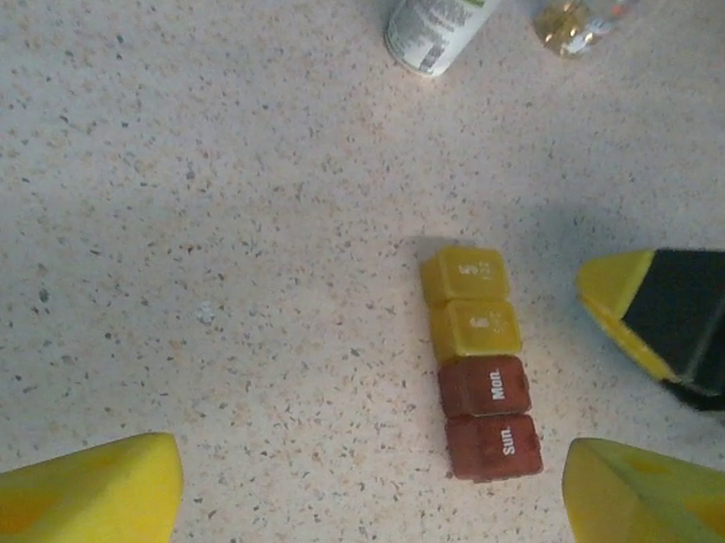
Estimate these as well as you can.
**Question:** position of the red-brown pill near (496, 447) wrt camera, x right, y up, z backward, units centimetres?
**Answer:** (6.1, -8.0, -24.0)

